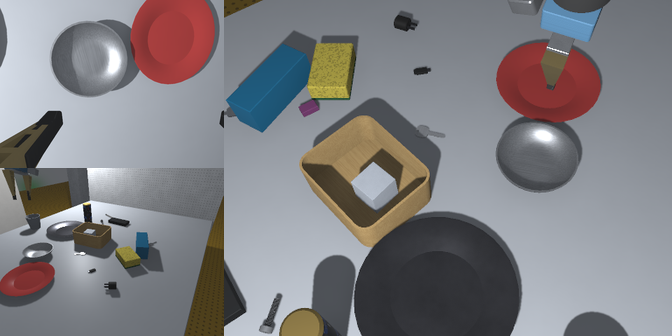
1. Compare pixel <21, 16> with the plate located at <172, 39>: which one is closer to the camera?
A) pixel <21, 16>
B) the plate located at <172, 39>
A
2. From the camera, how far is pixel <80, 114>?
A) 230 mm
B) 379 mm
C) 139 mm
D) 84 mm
B
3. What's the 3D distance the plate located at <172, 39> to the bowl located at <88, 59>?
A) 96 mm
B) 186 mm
B
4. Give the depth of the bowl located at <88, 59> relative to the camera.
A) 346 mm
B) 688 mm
A
